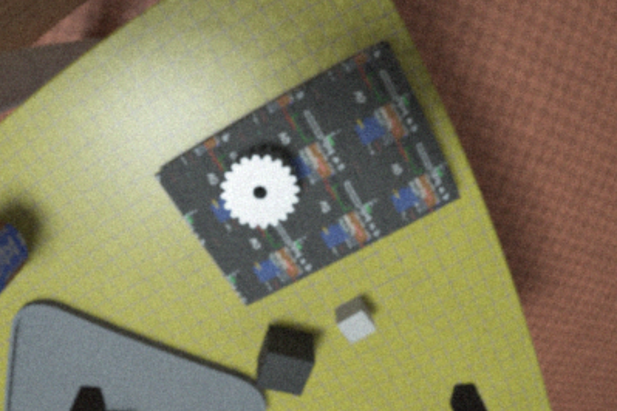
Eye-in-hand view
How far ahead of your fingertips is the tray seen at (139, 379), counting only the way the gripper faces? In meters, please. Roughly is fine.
Roughly 0.23m ahead of the tips.

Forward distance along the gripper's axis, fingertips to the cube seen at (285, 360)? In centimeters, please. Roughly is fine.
About 19cm.

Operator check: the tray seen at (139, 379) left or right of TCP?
Pretty sure it's left.

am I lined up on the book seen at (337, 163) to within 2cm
No.

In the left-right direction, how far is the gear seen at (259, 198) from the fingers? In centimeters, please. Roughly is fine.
Maybe 1cm to the left.

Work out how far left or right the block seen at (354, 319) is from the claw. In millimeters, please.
Roughly 61mm to the right for the block seen at (354, 319).

